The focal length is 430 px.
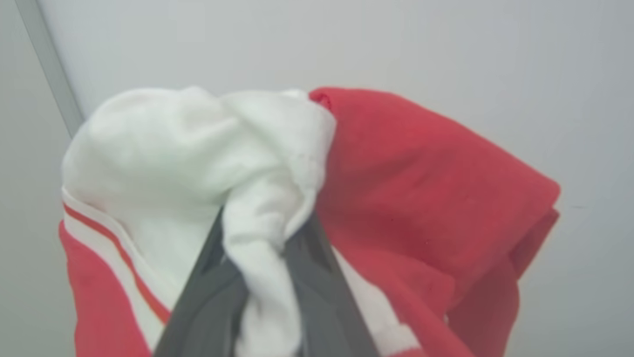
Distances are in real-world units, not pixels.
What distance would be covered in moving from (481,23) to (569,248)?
25.7cm

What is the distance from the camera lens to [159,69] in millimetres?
491

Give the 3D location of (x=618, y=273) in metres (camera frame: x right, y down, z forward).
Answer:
(0.323, 0.102, 0.476)

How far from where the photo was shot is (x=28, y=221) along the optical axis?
44.2 centimetres

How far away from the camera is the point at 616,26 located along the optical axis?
0.397 m

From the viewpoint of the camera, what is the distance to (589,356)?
518mm

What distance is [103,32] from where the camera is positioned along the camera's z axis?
49.0 centimetres

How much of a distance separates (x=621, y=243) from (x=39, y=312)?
0.625 meters

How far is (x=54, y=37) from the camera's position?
501 millimetres

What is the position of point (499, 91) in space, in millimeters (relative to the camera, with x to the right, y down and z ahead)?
(179, -86, 434)

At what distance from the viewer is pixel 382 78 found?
1.476 feet

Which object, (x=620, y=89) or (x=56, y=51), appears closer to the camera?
(x=620, y=89)

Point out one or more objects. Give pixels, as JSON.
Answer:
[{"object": "red jersey-style T-shirt", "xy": [437, 214]}]

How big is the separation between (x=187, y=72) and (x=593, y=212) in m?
0.462

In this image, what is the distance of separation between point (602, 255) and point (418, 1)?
0.330 metres

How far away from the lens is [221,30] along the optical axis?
0.463m
